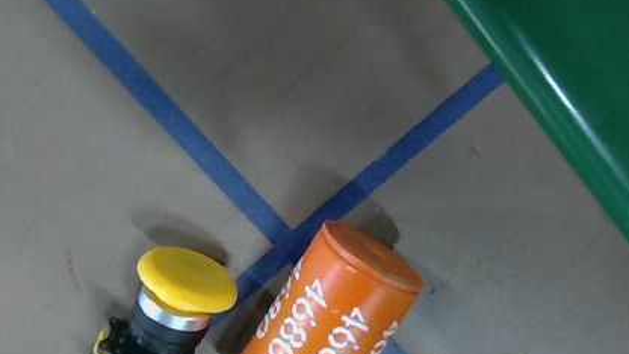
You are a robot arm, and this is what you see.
Would the yellow-capped button @ (186, 280) have to move rightward in the picture to reach its centre?
(A) yes (B) no
-> (A) yes
If this photo were mirrored left-to-right, would the orange cylinder @ (345, 298) then appear to the left of the yellow-capped button @ (186, 280)?
(A) yes (B) no
-> (A) yes
